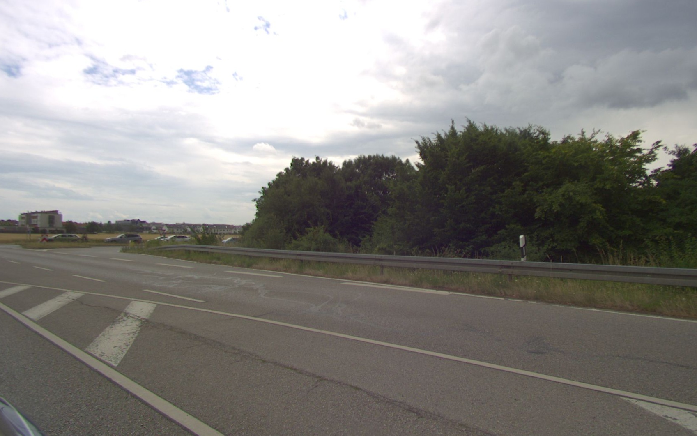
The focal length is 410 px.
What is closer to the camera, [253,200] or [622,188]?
[622,188]

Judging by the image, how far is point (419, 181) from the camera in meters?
17.8

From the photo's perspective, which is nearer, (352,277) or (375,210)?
(352,277)

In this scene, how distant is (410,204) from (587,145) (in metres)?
7.95

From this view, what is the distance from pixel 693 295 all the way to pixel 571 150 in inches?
351

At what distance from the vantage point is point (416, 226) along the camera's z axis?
20.3m

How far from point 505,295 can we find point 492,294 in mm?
295

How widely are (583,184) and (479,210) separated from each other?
154 inches

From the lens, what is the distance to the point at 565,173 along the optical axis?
1683 centimetres

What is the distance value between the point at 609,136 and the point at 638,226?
11.6 ft

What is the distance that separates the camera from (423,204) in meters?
18.9

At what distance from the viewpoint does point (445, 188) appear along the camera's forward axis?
17930 mm

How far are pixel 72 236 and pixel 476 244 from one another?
57189mm

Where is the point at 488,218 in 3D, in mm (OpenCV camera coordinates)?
(5916, 22, 17223)

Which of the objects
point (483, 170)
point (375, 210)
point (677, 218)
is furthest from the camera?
point (375, 210)

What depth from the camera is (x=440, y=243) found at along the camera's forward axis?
1753cm

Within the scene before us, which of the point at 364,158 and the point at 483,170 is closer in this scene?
the point at 483,170

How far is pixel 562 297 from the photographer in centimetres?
812

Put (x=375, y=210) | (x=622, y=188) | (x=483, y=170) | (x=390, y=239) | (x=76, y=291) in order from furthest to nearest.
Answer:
(x=375, y=210)
(x=390, y=239)
(x=483, y=170)
(x=622, y=188)
(x=76, y=291)

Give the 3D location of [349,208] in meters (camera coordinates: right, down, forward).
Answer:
(0.08, -0.72, 30.33)

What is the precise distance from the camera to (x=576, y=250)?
15.0m

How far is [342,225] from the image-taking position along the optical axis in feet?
96.8

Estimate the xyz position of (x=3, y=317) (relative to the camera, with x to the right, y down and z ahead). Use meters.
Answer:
(-6.22, 1.73, 7.43)
